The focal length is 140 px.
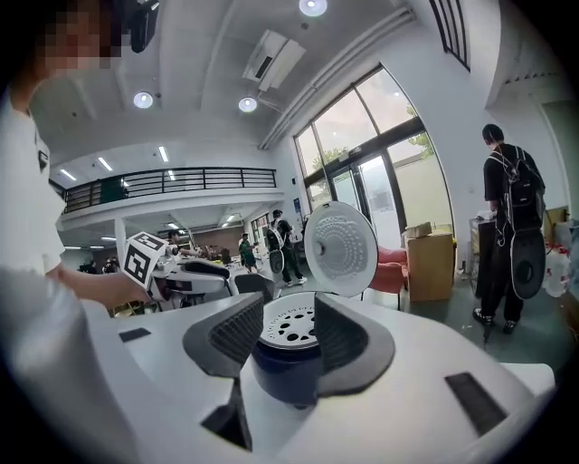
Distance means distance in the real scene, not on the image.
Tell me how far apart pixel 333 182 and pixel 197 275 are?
155.93 inches

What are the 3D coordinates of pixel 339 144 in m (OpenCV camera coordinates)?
(1.317, -2.169, 3.159)

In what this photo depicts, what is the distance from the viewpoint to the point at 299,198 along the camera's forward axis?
14.773 feet

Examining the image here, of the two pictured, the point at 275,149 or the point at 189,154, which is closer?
the point at 189,154

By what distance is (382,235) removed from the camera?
284.4 cm

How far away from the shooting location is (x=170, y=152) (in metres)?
3.36

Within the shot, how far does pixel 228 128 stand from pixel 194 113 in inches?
52.68

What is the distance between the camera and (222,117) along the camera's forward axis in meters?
3.82

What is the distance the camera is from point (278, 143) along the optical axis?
481.2cm

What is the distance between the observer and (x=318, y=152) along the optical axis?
3778 mm

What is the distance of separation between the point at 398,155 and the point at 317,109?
2.73 meters

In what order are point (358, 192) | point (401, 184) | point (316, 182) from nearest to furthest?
point (401, 184) → point (358, 192) → point (316, 182)

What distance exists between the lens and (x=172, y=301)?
191mm

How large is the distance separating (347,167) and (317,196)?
1.32 meters

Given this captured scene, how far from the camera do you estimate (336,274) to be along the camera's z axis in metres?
0.37

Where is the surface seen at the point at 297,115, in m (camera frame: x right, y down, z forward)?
(0.250, -3.653, 3.750)

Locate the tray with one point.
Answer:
(292, 327)
